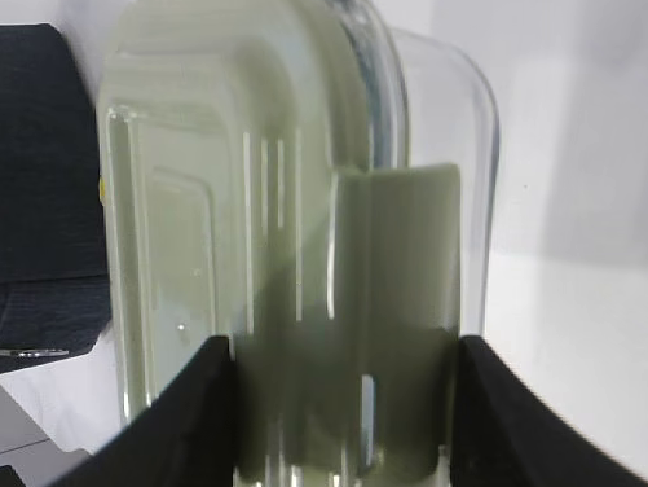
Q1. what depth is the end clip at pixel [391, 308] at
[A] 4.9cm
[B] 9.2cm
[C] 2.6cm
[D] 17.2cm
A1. B

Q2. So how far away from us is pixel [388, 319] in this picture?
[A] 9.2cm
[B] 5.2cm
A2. A

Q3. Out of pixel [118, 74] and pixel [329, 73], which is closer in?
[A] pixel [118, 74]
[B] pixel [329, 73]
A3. B

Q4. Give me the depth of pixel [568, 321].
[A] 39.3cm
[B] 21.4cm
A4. B

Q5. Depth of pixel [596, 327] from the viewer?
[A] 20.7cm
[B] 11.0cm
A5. A

